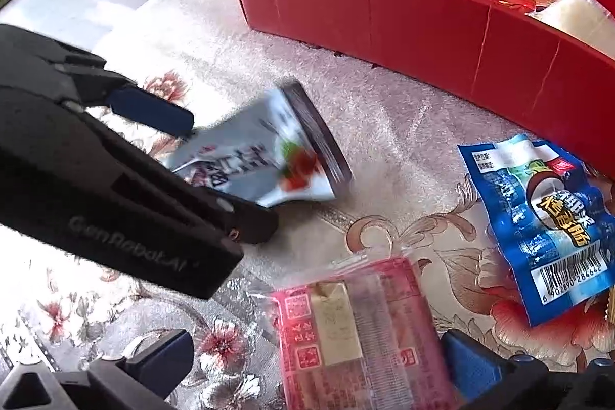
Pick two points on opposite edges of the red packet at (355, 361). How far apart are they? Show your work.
Real size ~ 5.8 cm
Edge pixels: (283, 384), (437, 337)
Size in the image = sqrt((437 - 283)**2 + (384 - 337)**2) = 161 px
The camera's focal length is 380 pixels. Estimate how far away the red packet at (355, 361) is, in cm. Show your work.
Distance from the camera = focal length * real size / size in the image = 380 * 5.8 / 161 = 13.7 cm
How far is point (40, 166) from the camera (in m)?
0.065
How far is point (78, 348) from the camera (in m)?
0.166
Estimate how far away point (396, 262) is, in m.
0.145
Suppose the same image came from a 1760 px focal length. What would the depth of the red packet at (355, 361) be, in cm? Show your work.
Distance from the camera = focal length * real size / size in the image = 1760 * 5.8 / 161 = 63.4 cm
